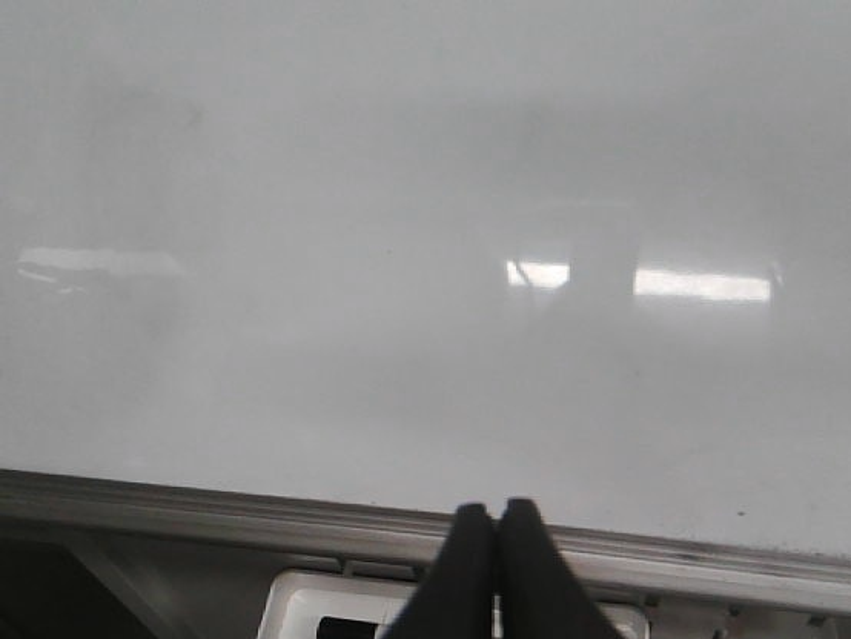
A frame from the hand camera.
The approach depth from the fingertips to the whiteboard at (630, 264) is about 13.3 centimeters.
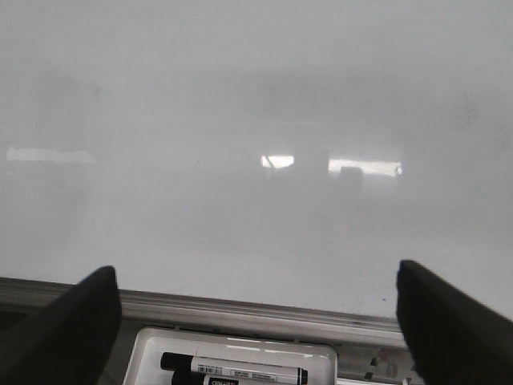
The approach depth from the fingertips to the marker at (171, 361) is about 20.8 centimeters.
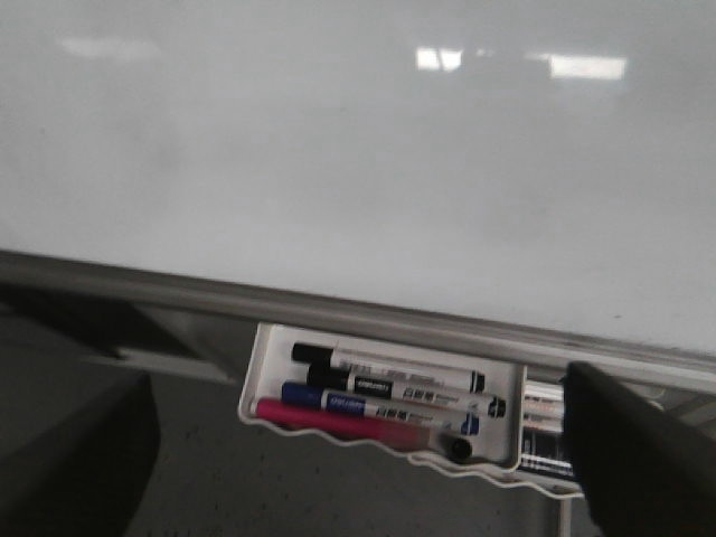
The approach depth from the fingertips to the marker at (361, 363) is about 25.4 centimeters.
